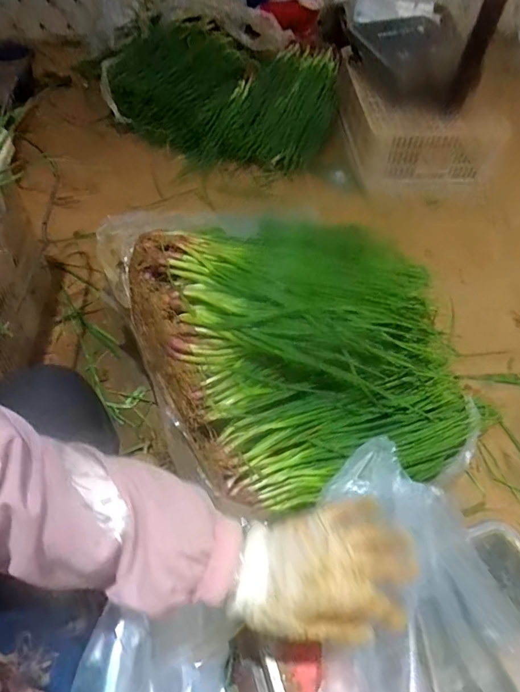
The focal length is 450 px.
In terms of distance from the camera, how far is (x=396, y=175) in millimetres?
1291

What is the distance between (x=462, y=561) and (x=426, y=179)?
1.121 meters

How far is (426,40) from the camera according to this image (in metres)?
1.334

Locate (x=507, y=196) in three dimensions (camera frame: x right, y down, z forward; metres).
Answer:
(0.705, -0.428, 1.286)

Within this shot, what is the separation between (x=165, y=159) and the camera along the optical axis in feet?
4.330

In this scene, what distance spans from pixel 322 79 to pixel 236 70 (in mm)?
378

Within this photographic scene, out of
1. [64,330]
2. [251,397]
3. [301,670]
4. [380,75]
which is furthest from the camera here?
[380,75]

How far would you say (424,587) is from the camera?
0.474 metres

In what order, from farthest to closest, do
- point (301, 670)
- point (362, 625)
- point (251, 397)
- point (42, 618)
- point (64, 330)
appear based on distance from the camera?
point (64, 330), point (251, 397), point (301, 670), point (42, 618), point (362, 625)

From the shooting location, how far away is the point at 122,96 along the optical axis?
141.1 centimetres

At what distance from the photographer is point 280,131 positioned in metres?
1.333

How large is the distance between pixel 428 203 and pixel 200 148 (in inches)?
28.25

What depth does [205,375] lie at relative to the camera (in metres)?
0.631

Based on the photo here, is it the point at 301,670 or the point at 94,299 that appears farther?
the point at 94,299

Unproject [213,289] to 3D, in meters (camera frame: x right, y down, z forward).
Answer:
(-0.068, -0.083, 0.663)

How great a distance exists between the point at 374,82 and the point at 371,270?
86.7cm

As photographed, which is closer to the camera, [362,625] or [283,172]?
[362,625]

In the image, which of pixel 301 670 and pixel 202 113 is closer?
pixel 301 670

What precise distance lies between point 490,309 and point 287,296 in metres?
0.642

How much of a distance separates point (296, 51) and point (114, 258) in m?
1.087

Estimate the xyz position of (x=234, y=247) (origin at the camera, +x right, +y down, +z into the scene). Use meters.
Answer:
(-0.041, -0.158, 0.725)

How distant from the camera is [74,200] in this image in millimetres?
1277

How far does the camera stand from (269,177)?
137.3cm
